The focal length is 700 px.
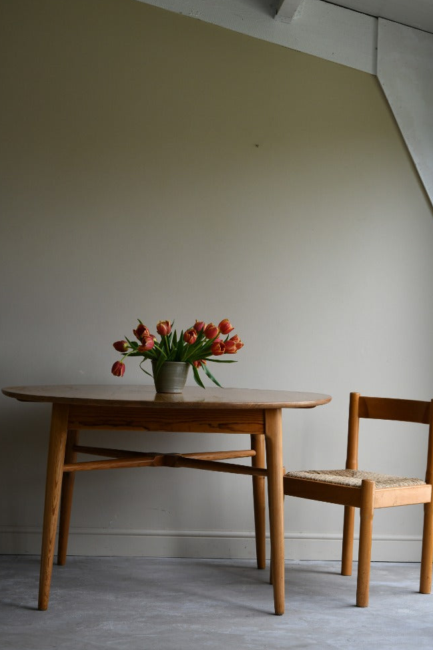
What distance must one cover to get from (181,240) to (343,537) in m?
1.48

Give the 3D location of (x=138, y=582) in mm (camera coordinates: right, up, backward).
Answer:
(-298, -981, -2699)

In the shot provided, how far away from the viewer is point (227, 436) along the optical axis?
3.19 m

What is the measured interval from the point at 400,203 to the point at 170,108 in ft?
3.86

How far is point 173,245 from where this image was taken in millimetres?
3222

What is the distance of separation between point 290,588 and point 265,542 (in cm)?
42

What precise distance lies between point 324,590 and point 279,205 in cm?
168

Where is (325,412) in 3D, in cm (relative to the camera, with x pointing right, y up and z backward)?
(50, -40, -325)

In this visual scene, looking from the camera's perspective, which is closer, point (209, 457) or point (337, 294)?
point (209, 457)

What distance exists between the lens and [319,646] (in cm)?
208

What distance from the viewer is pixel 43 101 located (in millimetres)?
3211

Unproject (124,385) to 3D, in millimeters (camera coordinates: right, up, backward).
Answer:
(-396, -260, -3028)

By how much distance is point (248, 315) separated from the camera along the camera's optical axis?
3238mm

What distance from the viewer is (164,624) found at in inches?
87.4

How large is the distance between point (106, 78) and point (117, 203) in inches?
23.4

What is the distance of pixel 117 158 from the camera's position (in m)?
3.23

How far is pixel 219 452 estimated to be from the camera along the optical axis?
2837mm

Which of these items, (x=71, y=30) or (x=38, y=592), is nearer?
(x=38, y=592)

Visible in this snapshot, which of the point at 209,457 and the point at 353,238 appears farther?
the point at 353,238

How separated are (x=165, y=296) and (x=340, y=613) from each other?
59.5 inches

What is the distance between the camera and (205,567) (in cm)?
296
